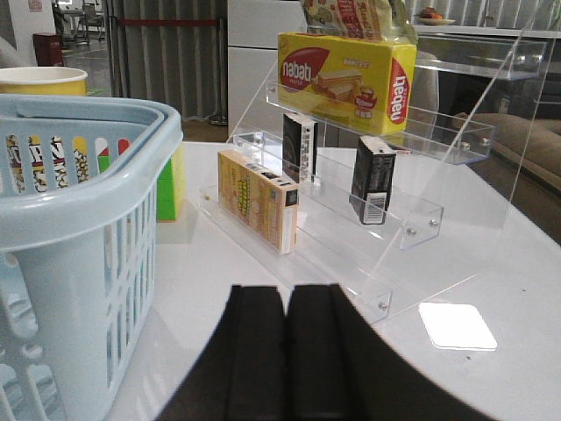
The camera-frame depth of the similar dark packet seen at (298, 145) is 0.500 metres.
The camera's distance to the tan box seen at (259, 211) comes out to 0.517 metres.
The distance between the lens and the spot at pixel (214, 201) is 0.614 metres.
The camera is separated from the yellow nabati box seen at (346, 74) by 0.479 metres.
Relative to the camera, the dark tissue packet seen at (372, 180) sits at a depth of 0.405 metres.
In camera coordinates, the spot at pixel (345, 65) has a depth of 0.477 metres.
